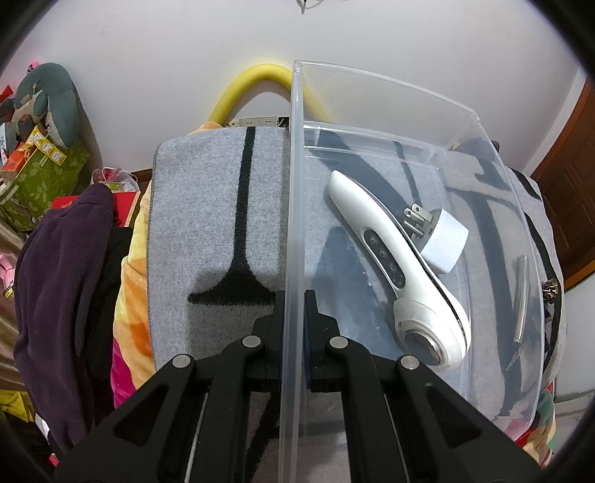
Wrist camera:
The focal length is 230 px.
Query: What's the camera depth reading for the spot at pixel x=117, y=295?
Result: 22.3 cm.
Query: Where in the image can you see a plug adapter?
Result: x=443, y=238
